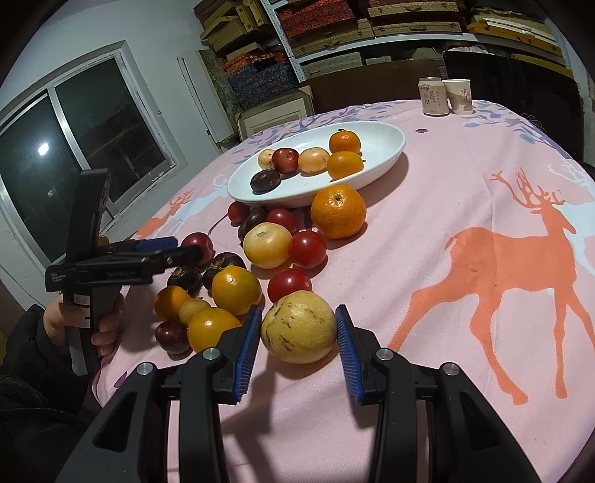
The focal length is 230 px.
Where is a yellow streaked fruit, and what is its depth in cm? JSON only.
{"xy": [297, 327], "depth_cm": 10.0}
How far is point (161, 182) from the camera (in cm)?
122.7
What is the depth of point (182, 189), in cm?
52.7
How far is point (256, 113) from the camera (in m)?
1.43
